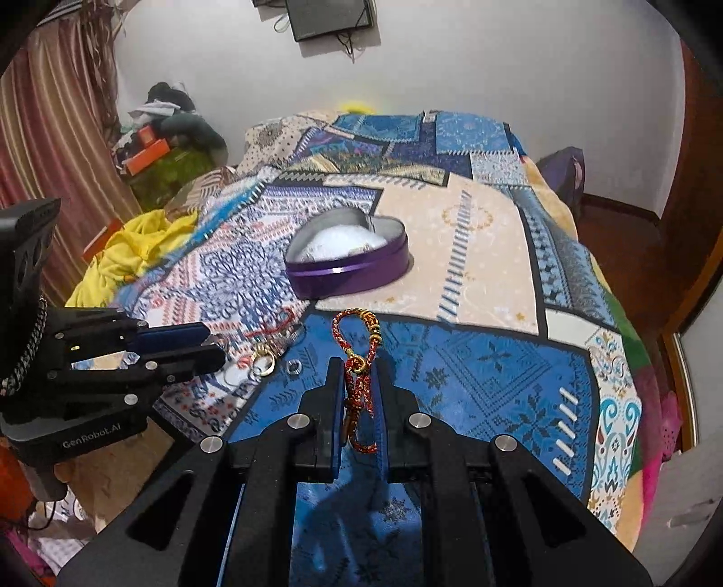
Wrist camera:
Operator: Give me the difference in range between the point at (x=304, y=79) and the point at (x=527, y=222), the first being farther.
(a) 474 millimeters
(b) 252 millimeters
(c) 134 millimeters
(d) 892 millimeters
Robot: (d) 892 millimeters
Operator: What's the range from the camera to the point at (x=551, y=266)?
(a) 189 millimeters
(b) 102 millimeters
Robot: (a) 189 millimeters
Operator: I'm trying to figure out how much farther back the point at (x=268, y=158) is than the point at (x=193, y=270). Any idea?
(a) 178 millimeters
(b) 100 millimeters
(c) 317 millimeters
Robot: (c) 317 millimeters
Operator: does the point at (x=253, y=387) sit closer to the lens than the point at (x=243, y=239) does
(a) Yes
(b) No
Robot: (a) Yes
Operator: how far the point at (x=253, y=387) from the point at (x=193, y=270)
(a) 157 millimeters
(b) 52 millimeters
(c) 90 millimeters
Robot: (a) 157 millimeters
Operator: dist the point at (x=243, y=239) to the point at (x=304, y=79)?
(a) 1386 millimeters
(b) 1962 millimeters
(c) 979 millimeters
Robot: (a) 1386 millimeters
